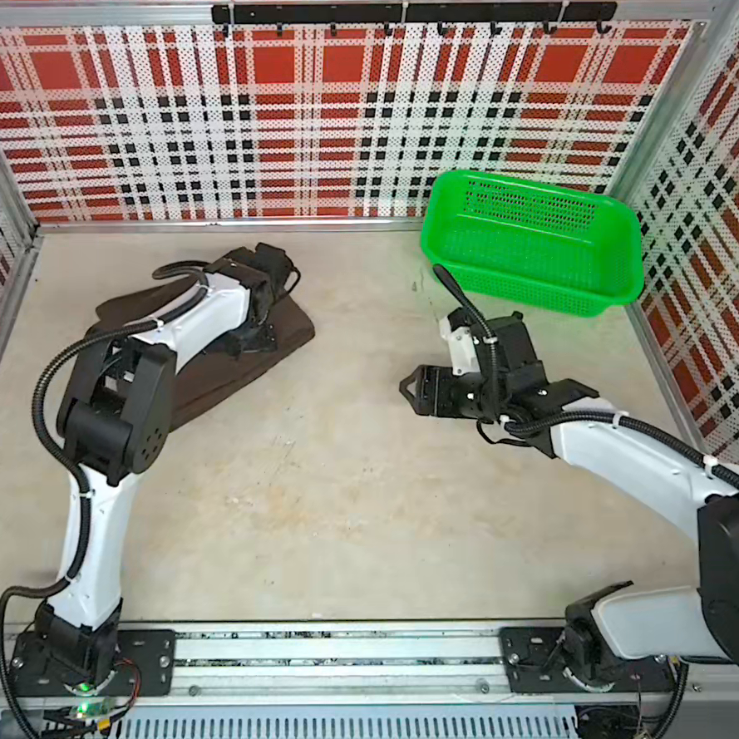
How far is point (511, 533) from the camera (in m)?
0.85
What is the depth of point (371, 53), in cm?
101.4
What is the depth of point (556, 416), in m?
0.61
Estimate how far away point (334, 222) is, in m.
1.29
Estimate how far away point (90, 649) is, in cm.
64.6
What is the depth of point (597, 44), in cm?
99.3
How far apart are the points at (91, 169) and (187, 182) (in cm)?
18.8
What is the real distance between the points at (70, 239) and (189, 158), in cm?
30.5
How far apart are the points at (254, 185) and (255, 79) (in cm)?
25.0
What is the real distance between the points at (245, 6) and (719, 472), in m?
0.81
